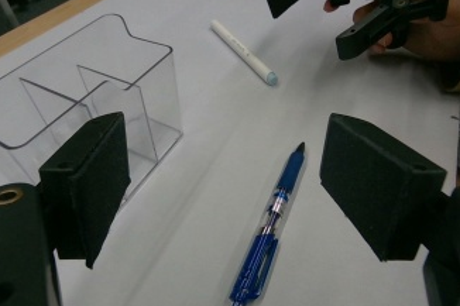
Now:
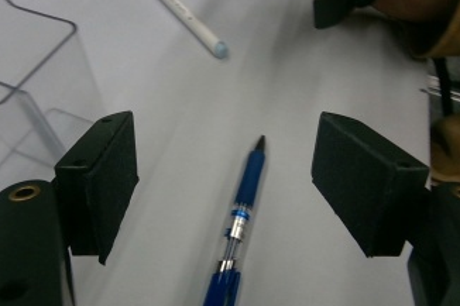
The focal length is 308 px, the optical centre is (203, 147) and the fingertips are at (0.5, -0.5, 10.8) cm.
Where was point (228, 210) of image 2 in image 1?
[271, 194]
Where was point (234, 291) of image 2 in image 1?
[272, 253]
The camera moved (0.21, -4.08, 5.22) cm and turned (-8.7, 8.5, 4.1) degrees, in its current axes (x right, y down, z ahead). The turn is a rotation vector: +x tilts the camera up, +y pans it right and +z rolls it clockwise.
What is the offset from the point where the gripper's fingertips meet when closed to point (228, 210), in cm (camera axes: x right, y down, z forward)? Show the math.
Same point in image 1: (271, 194)
Lens distortion: small
With the camera's turn undone = (271, 194) rotated by (8.7, -8.5, -4.1) degrees = (225, 143)
Disparity in y = 143 - 210 = -67 px
Pixels from centre = 143 - 147 = -4 px
Depth = (focal length × move down - pixels from centre × move ahead) / disparity = (308 × (-4.08) - (-4) × 5.22) / (-67) = (-1256.64 - (-20.88)) / (-67) = -1235.76 / (-67) = 18.4 cm
Right of the camera = (x - centre x) × depth / focal length = (228 - 203) × 18.4 / 308 = 1.5 cm
Down from the camera = (y - centre y) × depth / focal length = (210 - 147) × 18.4 / 308 = 3.8 cm
Offset = (right, down, depth) - fingertips = (1.5, 3.8, 18.4) - (0.5, -0.5, 10.8) = (1.0, 4.3, 7.6) cm
Would the fingertips close on that exact spot? no
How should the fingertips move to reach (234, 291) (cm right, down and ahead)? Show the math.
Same point in image 1: (272, 253)
Lens distortion: small
With the camera's turn undone = (272, 253) rotated by (8.7, -8.5, -4.1) degrees = (229, 198)
Disparity in y = 198 - 291 = -93 px
Pixels from centre = 198 - 147 = 51 px
Depth = (focal length × move down - pixels from centre × move ahead) / disparity = (308 × (-4.08) - 51 × 5.22) / (-93) = (-1256.64 - 266.22) / (-93) = -1522.86 / (-93) = 16.4 cm
Right of the camera = (x - centre x) × depth / focal length = (234 - 203) × 16.4 / 308 = 1.7 cm
Down from the camera = (y - centre y) × depth / focal length = (291 - 147) × 16.4 / 308 = 7.7 cm
Offset = (right, down, depth) - fingertips = (1.7, 7.7, 16.4) - (0.5, -0.5, 10.8) = (1.2, 8.2, 5.6) cm
Would the fingertips close on that exact spot? no
